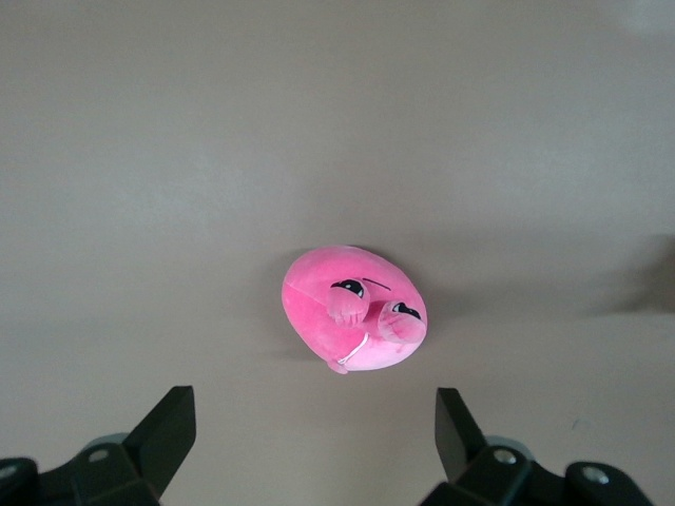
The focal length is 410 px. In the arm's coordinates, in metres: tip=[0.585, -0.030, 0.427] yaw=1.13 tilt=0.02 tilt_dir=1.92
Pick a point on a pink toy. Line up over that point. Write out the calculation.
Pink toy: pixel (352, 305)
Going straight down, the gripper lands at: (327, 302)
Error right in the picture ≈ 0.025 m
Error up in the picture ≈ -0.001 m
Picture right, in the arm's axes = (cos(yaw), sin(yaw)) = (cos(1.13), sin(1.13)) = (0.427, 0.904)
Picture up, in the arm's axes = (-sin(yaw), cos(yaw)) = (-0.904, 0.427)
Move = error right * picture right + error up * picture up = 0.025 * (0.427, 0.904) + (-0.001) * (-0.904, 0.427) = (0.012, 0.022) m
Target = tip + move = (0.585, -0.030) + (0.012, 0.022) = (0.597, -0.008) m
Length of the move = sqrt(0.012^2 + 0.022^2) = 0.025 m
Lined up already (within 0.02 m)? 0.025 >= 0.02, so no
